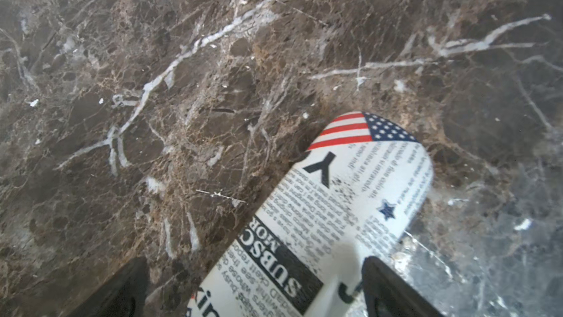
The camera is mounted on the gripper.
Lateral offset, tool tip to the eyeglass case seen at <335, 220>?
Answer: Around 1.6 in to the right.
fingertips to the eyeglass case seen at <335, 220>, forward component along the gripper's axis only?
Answer: Approx. 0.8 in.
